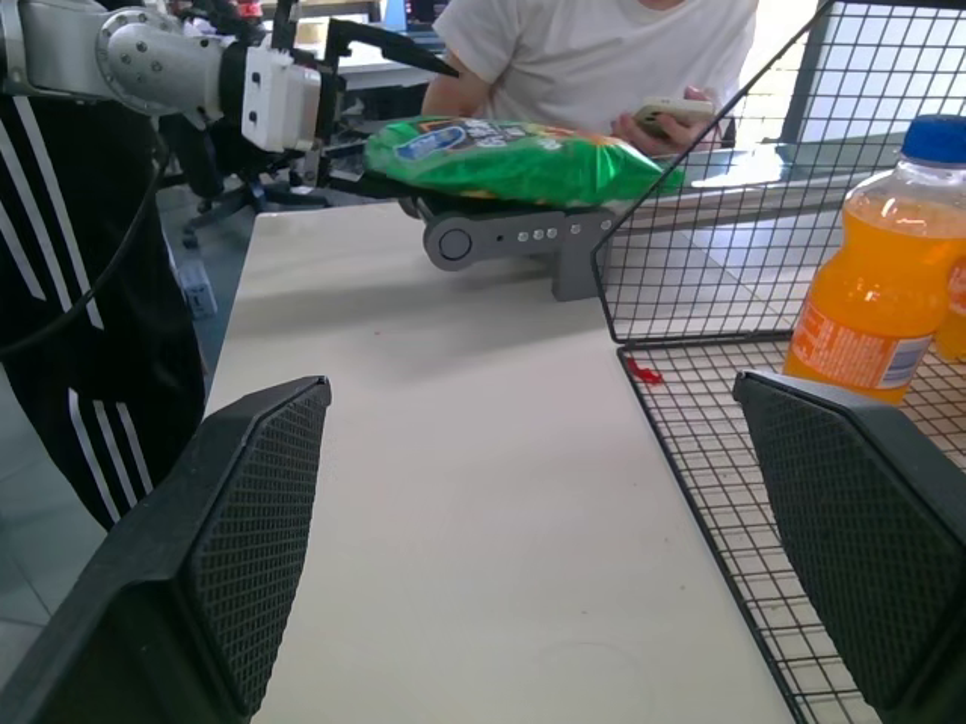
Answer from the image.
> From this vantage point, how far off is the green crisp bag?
40.7 cm
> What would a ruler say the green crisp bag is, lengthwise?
21.1 cm
